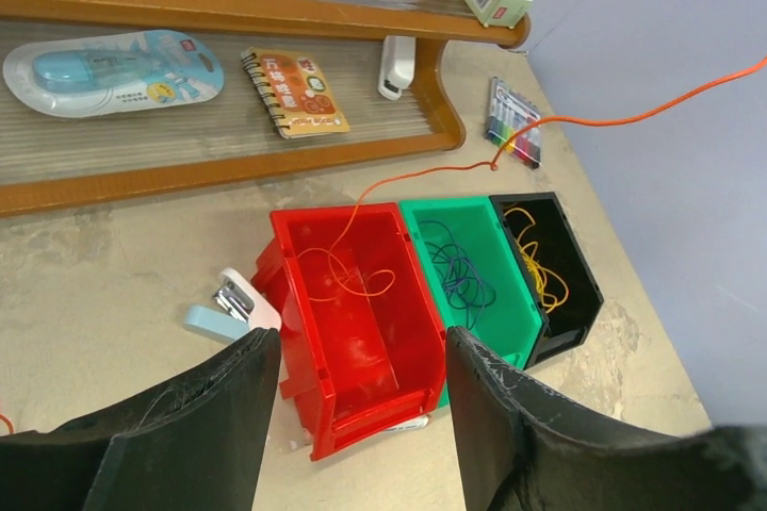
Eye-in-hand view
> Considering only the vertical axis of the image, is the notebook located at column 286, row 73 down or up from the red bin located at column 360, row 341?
Up.
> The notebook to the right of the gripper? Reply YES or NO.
NO.
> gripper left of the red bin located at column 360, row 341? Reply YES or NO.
NO.
